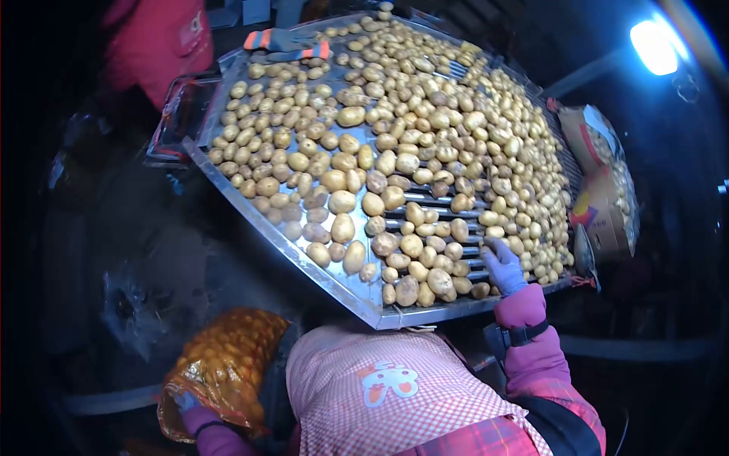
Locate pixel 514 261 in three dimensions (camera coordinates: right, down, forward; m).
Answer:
(0.247, 0.039, 0.378)

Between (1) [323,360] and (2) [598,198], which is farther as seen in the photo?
(2) [598,198]

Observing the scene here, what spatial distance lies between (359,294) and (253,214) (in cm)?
24.9

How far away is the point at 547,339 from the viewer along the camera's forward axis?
293 millimetres

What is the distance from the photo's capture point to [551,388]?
7.67 inches

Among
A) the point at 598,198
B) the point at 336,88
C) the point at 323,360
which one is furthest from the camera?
the point at 598,198

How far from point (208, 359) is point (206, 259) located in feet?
2.141

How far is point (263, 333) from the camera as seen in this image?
759mm

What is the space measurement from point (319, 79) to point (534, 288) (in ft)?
2.220

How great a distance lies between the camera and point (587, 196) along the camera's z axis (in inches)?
26.45

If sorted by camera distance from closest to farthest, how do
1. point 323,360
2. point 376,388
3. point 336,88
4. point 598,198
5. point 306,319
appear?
point 376,388 < point 323,360 < point 336,88 < point 598,198 < point 306,319

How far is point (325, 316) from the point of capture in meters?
1.100

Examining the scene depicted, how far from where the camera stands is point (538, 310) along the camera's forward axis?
1.048ft

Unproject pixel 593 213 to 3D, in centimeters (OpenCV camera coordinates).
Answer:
(87.5, -10.9, 64.8)

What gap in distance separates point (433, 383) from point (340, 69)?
0.728 meters

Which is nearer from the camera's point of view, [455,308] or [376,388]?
[376,388]

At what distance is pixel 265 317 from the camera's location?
87.3cm

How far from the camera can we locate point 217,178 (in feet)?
1.140

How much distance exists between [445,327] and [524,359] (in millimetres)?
1025

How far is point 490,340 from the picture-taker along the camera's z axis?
363mm

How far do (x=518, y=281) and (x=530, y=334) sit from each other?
99 millimetres

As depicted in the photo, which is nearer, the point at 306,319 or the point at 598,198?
the point at 598,198

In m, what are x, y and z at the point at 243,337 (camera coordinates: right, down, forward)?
(-0.452, 0.323, 0.631)
